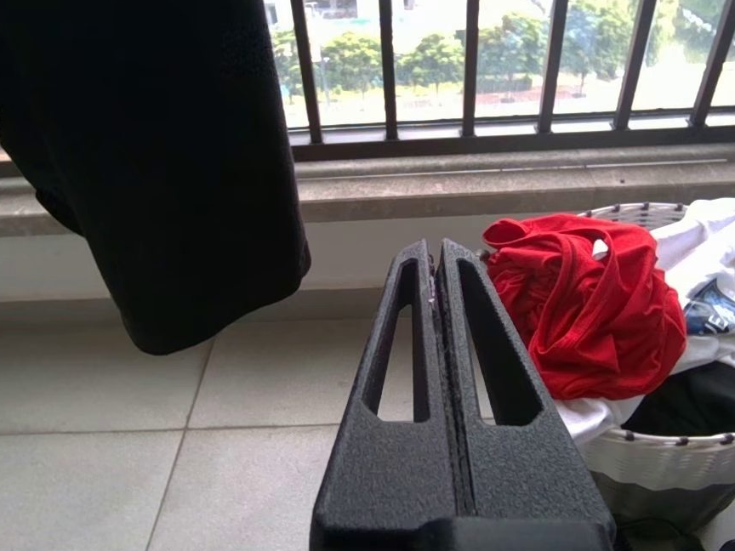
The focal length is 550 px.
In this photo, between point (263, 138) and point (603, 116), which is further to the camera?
point (603, 116)

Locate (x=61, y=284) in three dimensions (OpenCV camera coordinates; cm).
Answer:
(-57.5, 1.7, 105.3)

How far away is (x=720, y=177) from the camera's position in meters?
0.875

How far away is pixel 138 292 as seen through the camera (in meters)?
0.346

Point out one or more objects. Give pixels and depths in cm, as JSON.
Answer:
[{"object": "basket", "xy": [732, 462], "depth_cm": 49.3}]

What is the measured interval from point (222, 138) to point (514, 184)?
689mm

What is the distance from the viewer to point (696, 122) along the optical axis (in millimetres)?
894

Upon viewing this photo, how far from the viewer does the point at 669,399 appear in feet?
1.782

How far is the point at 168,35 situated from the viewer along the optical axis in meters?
0.249

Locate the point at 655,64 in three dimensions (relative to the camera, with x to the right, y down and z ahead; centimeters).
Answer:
(46.7, -34.3, 88.5)

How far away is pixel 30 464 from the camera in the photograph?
0.898 m

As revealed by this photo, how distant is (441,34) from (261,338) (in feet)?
2.051

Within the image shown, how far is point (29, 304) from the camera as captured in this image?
42.93 inches

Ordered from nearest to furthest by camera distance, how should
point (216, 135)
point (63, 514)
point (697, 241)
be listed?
point (216, 135), point (697, 241), point (63, 514)

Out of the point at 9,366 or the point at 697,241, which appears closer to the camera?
the point at 697,241

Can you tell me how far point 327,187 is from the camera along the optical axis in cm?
93.5

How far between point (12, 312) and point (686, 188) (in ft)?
4.111

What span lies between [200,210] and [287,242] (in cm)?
6.0
